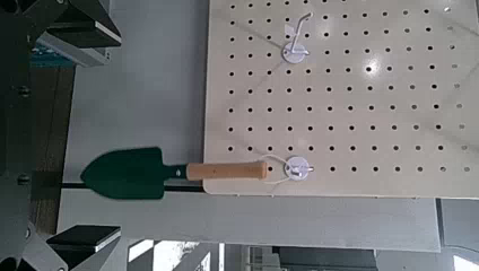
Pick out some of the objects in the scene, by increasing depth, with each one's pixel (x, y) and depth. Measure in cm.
1. white hook: [296, 168]; 34.3 cm
2. white pegboard: [381, 97]; 34.7 cm
3. white hook: [293, 52]; 36.5 cm

